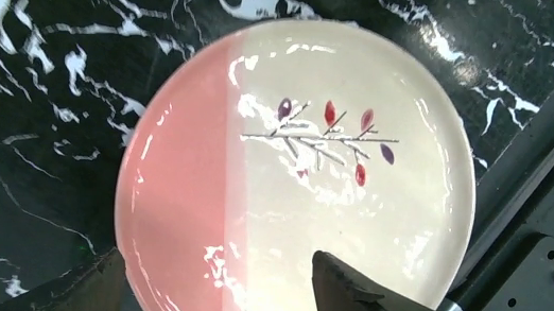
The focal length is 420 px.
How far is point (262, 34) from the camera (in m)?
0.217
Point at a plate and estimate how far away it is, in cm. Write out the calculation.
Location: (303, 137)
Edges: (141, 306), (442, 89)
Apparent span = √((442 − 141)² + (306 − 89)²) = 371 px
True span ≈ 20.9 cm
Depth = focal length × true span ÷ apparent span = 420 × 20.9 ÷ 371 = 23.7 cm
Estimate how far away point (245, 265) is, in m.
0.238
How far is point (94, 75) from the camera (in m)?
0.216
